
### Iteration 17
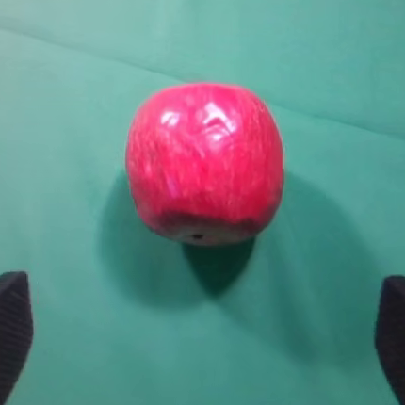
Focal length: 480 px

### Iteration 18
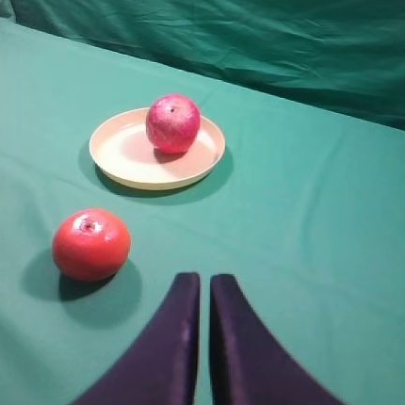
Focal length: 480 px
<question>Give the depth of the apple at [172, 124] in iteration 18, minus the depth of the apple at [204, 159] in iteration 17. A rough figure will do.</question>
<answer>0.42 m</answer>
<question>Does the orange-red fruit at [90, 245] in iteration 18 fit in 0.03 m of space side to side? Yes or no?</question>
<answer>no</answer>
